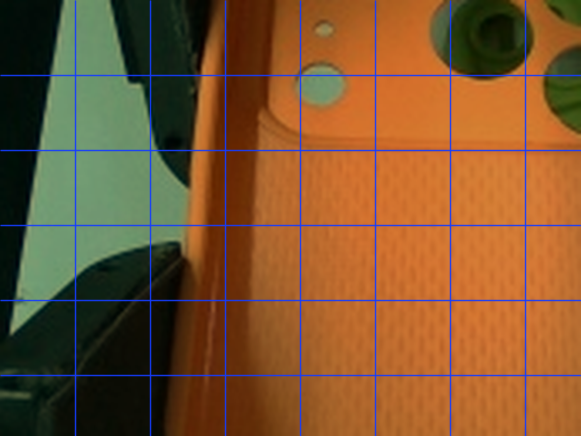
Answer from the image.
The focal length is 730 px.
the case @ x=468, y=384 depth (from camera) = 8.5 centimeters
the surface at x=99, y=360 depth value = 6.7 centimeters
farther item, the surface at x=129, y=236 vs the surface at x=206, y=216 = the surface at x=129, y=236
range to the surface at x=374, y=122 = 9.8 centimeters
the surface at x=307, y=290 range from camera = 9.2 centimeters
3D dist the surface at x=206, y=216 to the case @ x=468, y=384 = 3.7 centimeters
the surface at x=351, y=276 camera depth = 9.2 centimeters
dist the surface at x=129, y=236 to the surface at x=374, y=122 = 11.5 centimeters
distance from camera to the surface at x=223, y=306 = 9.2 centimeters
